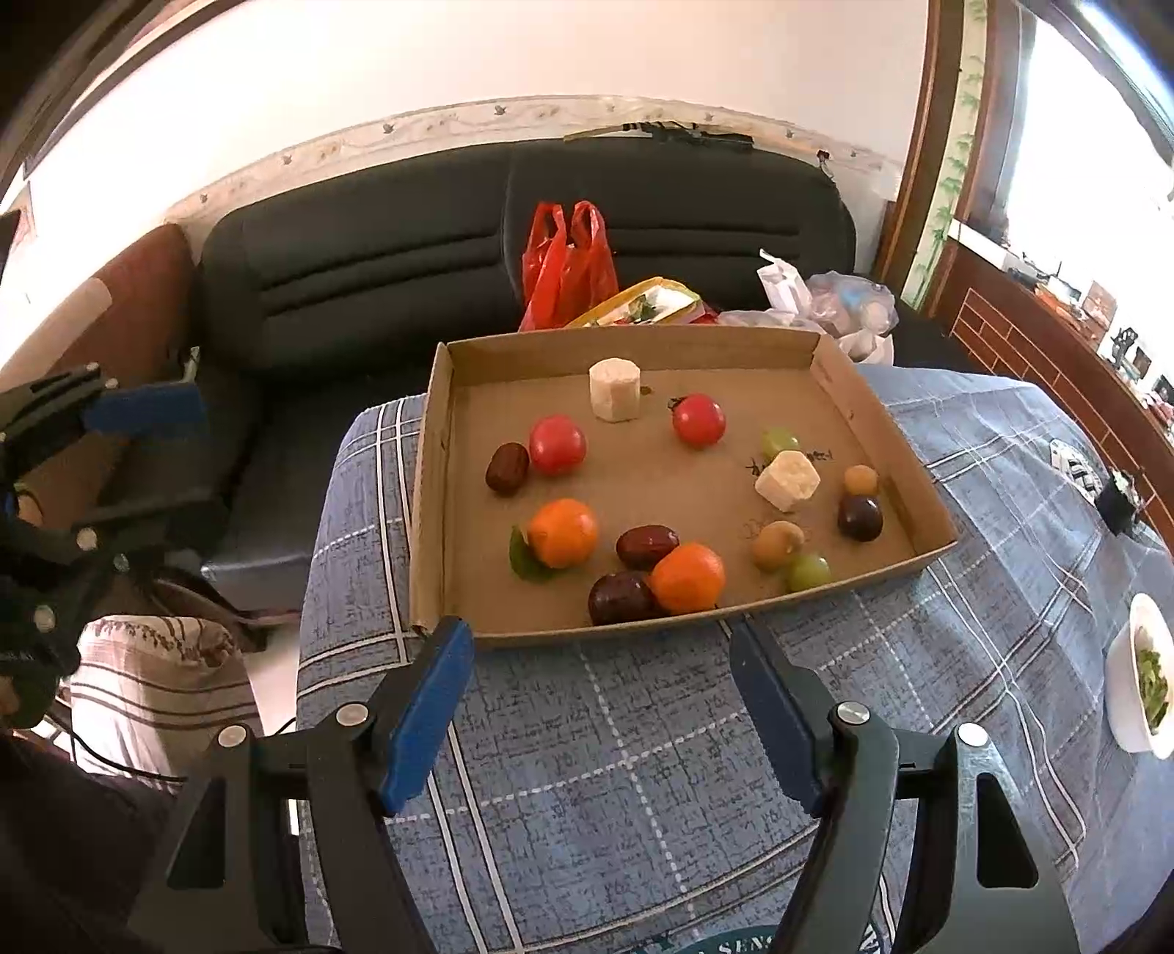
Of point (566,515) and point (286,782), point (286,782) is higher.
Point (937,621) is 0 inches above the table.
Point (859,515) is 1 inch above the table.
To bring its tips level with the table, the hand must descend 3 inches.
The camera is 8 inches above the table.
